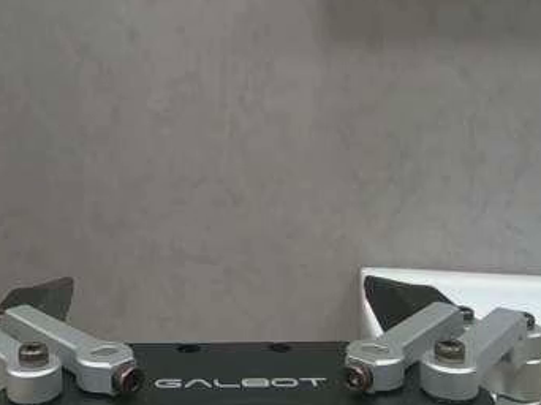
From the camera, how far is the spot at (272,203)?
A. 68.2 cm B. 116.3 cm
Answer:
A
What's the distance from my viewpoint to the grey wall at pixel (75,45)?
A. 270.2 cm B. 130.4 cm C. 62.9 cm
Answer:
C
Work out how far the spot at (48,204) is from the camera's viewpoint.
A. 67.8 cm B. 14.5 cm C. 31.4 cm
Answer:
A
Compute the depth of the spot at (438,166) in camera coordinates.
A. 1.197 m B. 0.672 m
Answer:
B
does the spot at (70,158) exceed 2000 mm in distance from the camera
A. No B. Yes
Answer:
A
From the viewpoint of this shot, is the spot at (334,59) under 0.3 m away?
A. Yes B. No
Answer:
B
